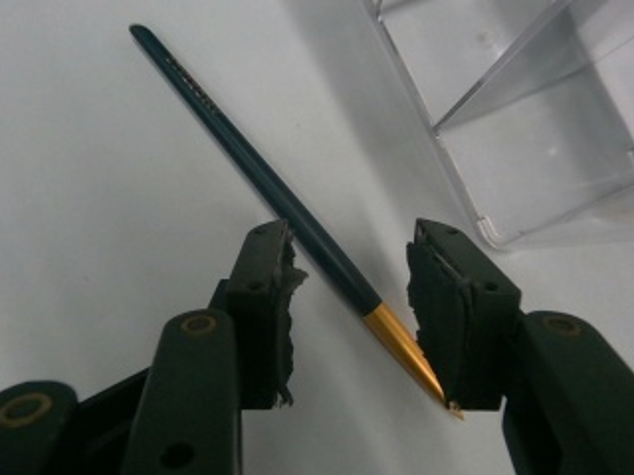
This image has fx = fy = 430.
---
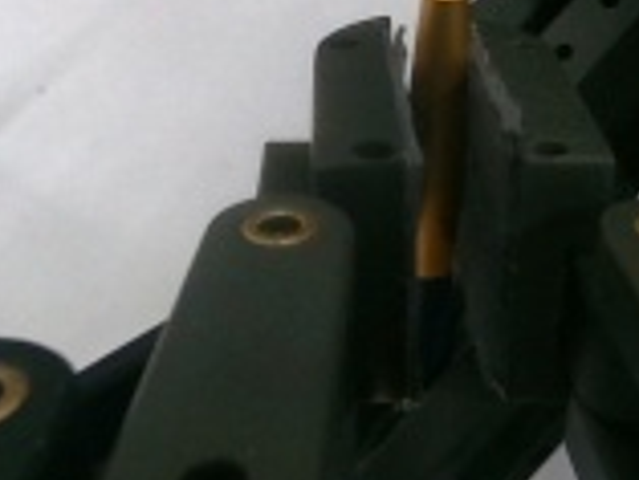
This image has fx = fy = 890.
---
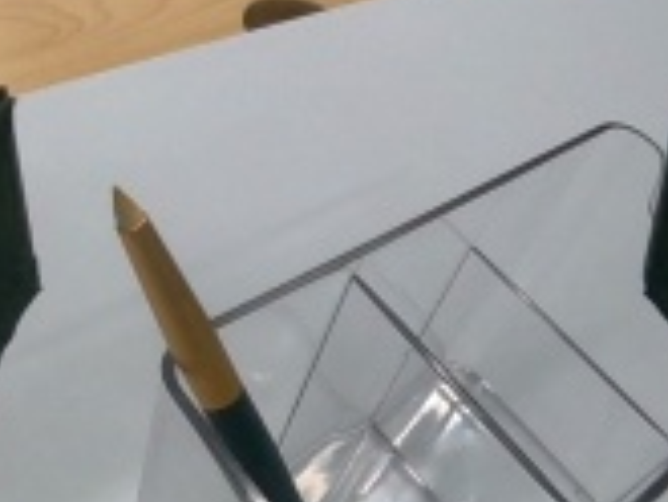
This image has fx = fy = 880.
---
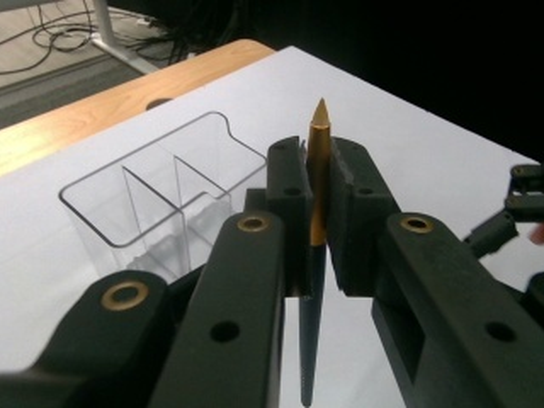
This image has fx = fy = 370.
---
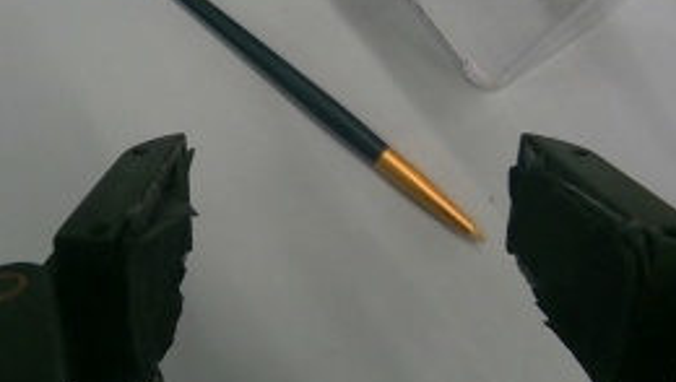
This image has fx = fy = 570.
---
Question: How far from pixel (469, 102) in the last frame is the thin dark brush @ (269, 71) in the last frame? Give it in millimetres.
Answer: about 66 millimetres

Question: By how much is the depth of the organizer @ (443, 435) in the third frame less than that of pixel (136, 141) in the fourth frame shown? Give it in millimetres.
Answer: 259 millimetres

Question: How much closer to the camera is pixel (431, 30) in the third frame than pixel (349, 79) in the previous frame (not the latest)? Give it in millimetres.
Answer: 157 millimetres

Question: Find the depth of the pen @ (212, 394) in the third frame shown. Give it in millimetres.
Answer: about 130 millimetres

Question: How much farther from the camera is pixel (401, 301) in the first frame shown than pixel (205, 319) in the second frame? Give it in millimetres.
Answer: 58 millimetres

